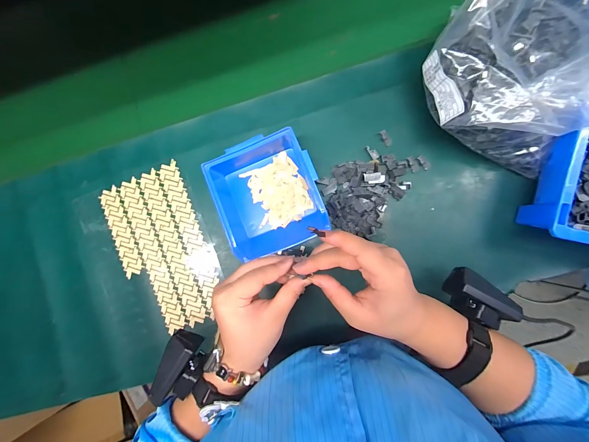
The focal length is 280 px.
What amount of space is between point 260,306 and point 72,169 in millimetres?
392

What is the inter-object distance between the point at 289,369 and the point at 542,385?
0.769 feet

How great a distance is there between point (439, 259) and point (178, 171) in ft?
1.274

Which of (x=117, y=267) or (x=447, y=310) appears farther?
(x=117, y=267)

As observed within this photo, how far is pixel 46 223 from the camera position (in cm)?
44.3

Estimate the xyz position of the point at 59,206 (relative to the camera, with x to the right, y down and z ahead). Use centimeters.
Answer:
(-36.7, -2.3, 44.1)

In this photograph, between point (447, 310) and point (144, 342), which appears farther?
point (144, 342)

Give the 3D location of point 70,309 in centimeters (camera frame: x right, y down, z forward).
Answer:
(-34.7, 13.7, 43.8)

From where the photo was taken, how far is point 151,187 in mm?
420

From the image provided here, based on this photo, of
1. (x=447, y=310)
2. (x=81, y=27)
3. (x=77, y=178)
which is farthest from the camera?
(x=81, y=27)

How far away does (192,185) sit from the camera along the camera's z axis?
41.2 centimetres

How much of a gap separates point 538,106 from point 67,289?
0.641 metres

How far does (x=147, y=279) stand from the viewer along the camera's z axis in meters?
0.416

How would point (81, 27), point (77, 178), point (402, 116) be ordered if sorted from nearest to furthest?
point (402, 116) < point (77, 178) < point (81, 27)

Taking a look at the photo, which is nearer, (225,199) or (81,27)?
(225,199)

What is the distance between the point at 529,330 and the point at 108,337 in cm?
128.8

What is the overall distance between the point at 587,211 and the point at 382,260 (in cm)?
30.2

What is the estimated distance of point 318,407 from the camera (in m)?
0.226

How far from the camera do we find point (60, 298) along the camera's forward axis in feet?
1.438

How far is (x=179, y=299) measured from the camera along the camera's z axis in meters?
0.411

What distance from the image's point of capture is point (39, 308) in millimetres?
441

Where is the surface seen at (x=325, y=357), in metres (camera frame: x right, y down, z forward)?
(0.030, 0.132, 0.274)

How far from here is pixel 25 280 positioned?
44.3 centimetres
